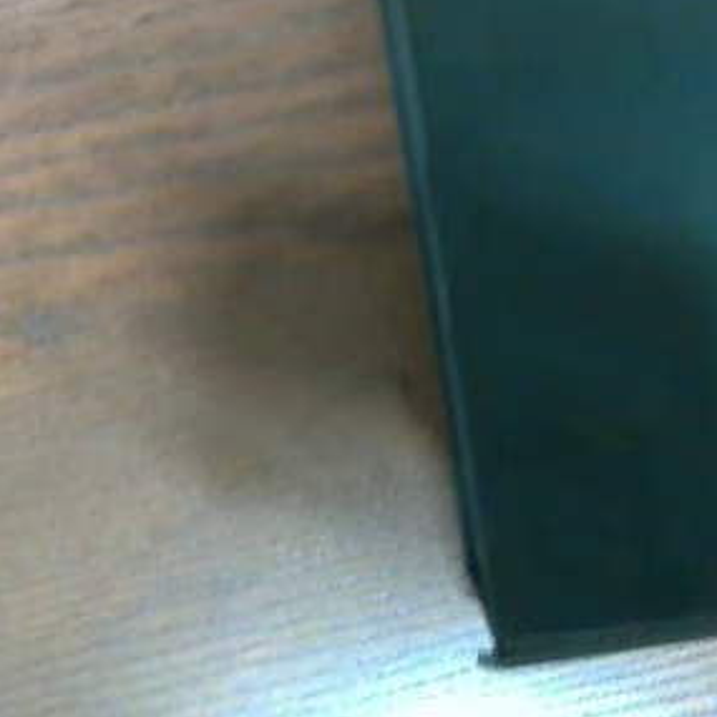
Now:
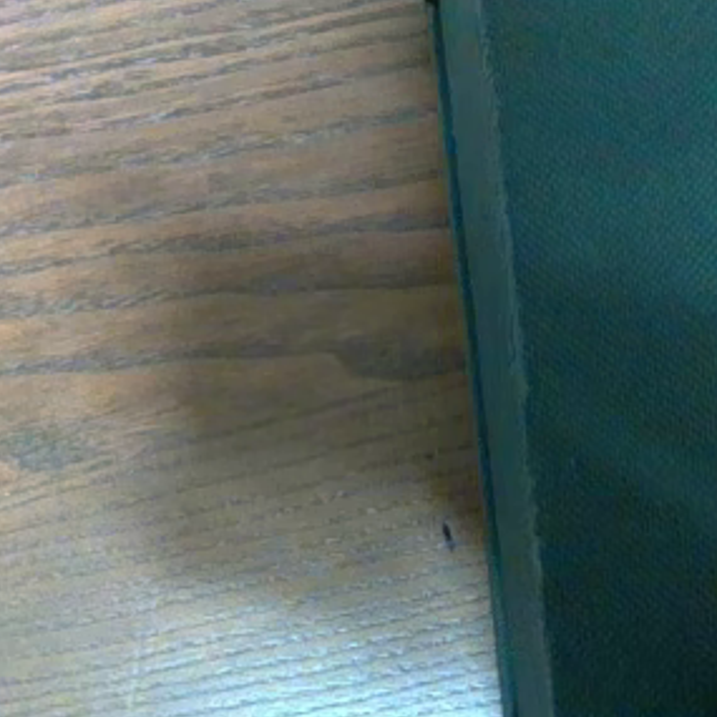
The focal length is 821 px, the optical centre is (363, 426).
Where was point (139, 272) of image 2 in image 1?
[119, 165]
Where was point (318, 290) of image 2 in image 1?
[278, 169]
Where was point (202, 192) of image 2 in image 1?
[170, 89]
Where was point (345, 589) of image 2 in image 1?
[317, 429]
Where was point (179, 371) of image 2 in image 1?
[161, 246]
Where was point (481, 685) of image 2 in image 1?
[440, 504]
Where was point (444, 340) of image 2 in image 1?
[392, 207]
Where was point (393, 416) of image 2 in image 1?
[351, 276]
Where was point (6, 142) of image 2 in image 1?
out of view
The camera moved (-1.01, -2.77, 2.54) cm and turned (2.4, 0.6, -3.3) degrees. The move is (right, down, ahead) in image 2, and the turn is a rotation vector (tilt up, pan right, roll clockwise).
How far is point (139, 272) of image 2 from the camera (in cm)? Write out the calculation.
Match in image 1: (119, 165)
Lens distortion: small
With the camera's turn undone = (119, 165) rotated by (-2.4, -0.6, 3.3) degrees = (127, 188)
Disparity in y = 188 - 272 = -84 px
Pixels from centre = 188 - 426 = -238 px
Depth = (focal length * move down - pixels from centre * move ahead) / disparity = (821 * (-2.77) - (-238) * 2.54) / (-84) = (-2274.17 - (-604.52)) / (-84) = -1669.65 / (-84) = 19.9 cm
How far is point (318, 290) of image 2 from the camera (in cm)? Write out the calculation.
Match in image 1: (278, 169)
Lens distortion: small
With the camera's turn undone = (278, 169) rotated by (-2.4, -0.6, 3.3) degrees = (284, 201)
Disparity in y = 201 - 290 = -89 px
Pixels from centre = 201 - 426 = -225 px
Depth = (focal length * move down - pixels from centre * move ahead) / disparity = (821 * (-2.77) - (-225) * 2.54) / (-89) = (-2274.17 - (-571.5)) / (-89) = -1702.67 / (-89) = 19.1 cm
